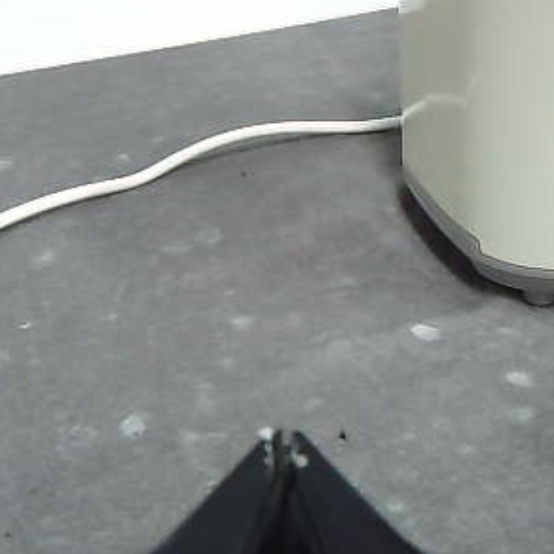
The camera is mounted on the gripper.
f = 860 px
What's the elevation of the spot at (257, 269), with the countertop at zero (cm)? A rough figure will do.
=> 0 cm.
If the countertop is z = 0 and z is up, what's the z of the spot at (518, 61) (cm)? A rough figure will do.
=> 11 cm.
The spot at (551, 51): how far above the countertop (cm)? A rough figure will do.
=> 11 cm.
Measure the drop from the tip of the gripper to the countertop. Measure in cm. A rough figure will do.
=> 12 cm.
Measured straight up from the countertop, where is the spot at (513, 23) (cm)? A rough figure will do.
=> 12 cm.
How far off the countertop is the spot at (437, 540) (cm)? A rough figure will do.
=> 0 cm.
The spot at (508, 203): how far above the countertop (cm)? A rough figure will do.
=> 5 cm.
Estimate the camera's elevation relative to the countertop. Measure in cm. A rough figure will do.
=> 21 cm.
